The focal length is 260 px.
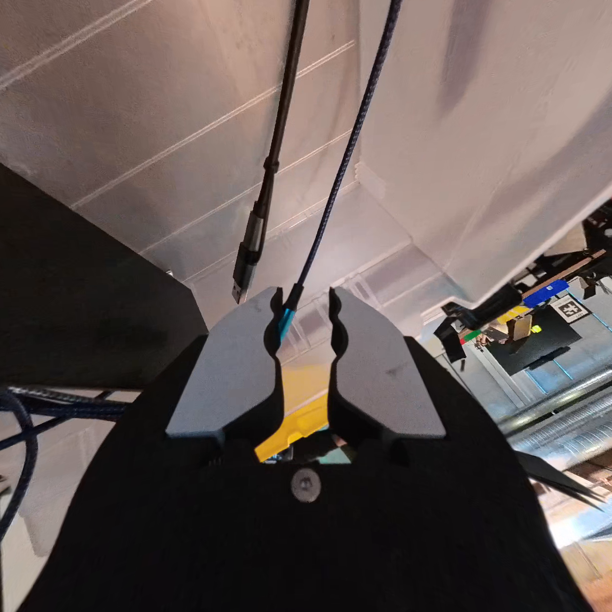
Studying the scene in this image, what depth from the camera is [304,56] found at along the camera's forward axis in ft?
0.326

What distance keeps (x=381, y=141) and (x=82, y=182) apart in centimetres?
13.6

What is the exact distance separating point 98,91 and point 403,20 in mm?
109

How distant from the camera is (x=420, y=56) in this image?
95mm

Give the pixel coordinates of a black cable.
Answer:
(246,261)

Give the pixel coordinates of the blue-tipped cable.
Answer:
[288, 319]

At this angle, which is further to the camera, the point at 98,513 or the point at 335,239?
the point at 335,239

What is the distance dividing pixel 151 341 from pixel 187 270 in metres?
0.075

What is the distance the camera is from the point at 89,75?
0.254 ft

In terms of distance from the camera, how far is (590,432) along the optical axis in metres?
4.006

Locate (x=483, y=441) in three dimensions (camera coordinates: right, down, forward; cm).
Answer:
(4.2, 3.3, 6.1)

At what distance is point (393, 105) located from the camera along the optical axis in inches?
4.59

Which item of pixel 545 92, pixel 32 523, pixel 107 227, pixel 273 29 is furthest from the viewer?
pixel 32 523

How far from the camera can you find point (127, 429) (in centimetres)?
6.3

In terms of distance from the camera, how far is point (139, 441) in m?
0.061

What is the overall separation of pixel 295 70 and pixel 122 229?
0.100 meters

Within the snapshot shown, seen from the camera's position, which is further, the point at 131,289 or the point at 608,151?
the point at 131,289

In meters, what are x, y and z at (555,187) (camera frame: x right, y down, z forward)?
(0.074, -0.035, 0.076)

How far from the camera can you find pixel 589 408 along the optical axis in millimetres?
4523
